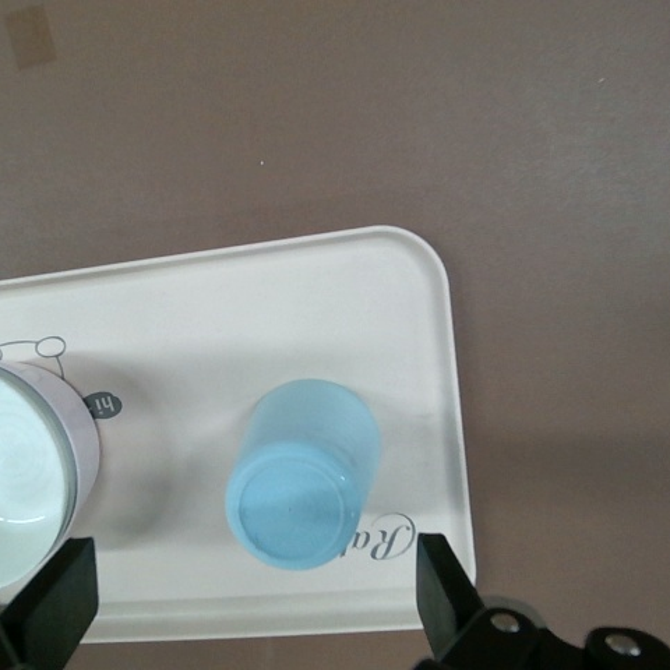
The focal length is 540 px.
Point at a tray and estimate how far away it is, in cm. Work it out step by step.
Position in the image: (172, 342)
Endpoints: (171, 257), (227, 637)
Size in the image = √((227 − 171)² + (637 − 257)²) = 384 px
Actual size ≈ 22.3 cm
Distance from the camera = focal length × actual size / size in the image = 540 × 22.3 / 384 = 31.4 cm
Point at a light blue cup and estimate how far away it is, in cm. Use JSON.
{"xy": [303, 475], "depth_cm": 21.7}
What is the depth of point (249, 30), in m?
0.278
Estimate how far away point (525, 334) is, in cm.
28.1
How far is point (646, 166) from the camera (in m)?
0.264
